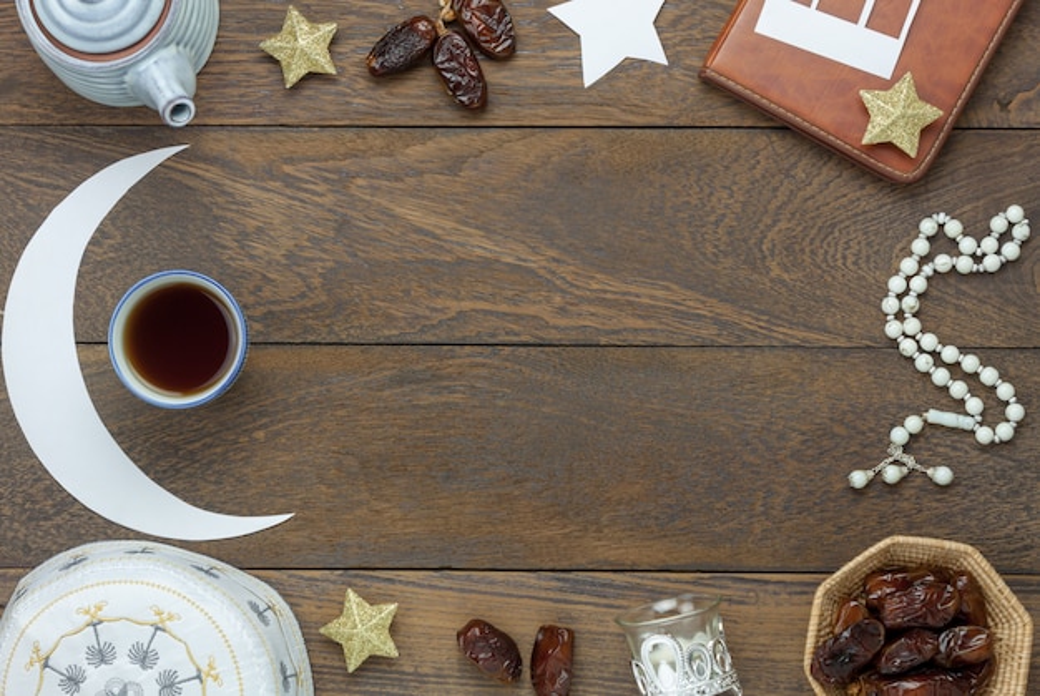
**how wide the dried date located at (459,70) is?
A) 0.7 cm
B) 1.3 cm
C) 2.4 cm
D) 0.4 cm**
C)

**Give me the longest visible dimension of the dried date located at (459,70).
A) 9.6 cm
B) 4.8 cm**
B)

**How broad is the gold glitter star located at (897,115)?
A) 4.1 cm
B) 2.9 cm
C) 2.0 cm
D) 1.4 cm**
A)

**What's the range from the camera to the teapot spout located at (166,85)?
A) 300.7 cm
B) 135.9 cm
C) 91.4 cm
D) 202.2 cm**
C)

